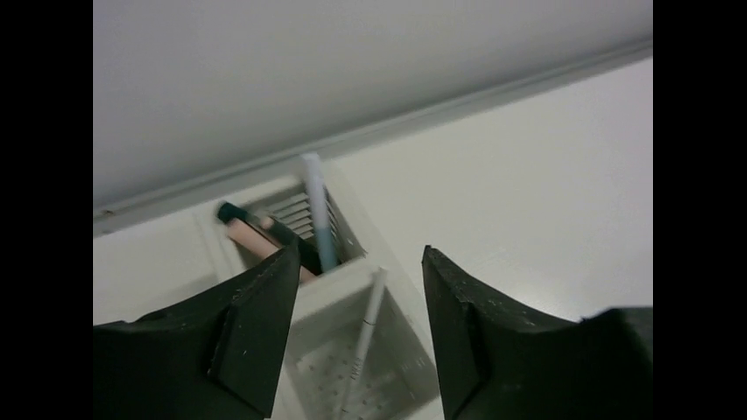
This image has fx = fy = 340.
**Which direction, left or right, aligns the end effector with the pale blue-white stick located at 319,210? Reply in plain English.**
The pale blue-white stick located at 319,210? left.

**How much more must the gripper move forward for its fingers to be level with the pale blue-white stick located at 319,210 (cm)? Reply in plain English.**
Estimated 8.0 cm.

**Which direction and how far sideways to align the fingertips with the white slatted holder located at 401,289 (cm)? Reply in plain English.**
Approximately 2.3 cm right.

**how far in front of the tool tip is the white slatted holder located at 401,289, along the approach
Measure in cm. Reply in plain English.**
Roughly 2.0 cm.

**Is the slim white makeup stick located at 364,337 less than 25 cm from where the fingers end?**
yes

